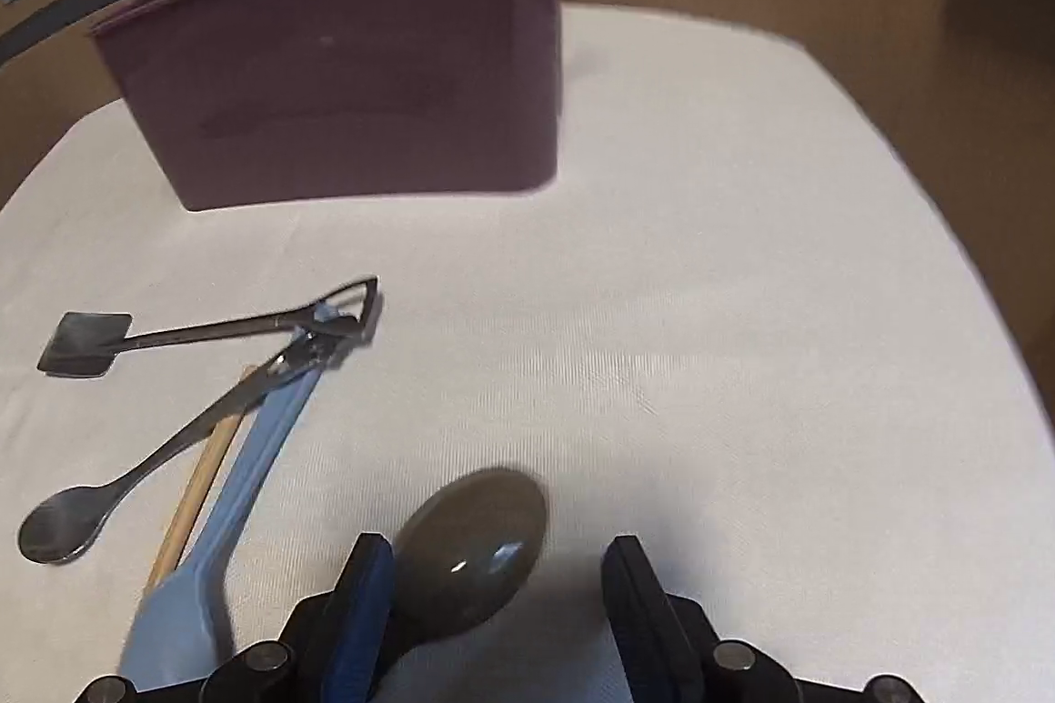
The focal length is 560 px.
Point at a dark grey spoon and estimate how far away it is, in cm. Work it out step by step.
Location: (477, 557)
Edges: (415, 512), (482, 622)
Size in pixels = √((482 − 415)² + (622 − 512)²) = 129 px
Actual size ≈ 3.0 cm
Distance = focal length × actual size ÷ size in pixels = 560 × 3.0 ÷ 129 = 13.0 cm
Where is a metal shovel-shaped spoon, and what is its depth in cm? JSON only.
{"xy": [85, 344], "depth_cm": 18.2}
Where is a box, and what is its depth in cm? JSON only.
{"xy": [354, 71], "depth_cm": 16.2}
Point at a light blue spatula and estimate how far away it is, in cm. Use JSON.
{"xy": [245, 480], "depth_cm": 14.2}
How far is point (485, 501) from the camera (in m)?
0.13
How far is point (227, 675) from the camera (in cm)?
7.0
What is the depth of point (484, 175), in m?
0.20
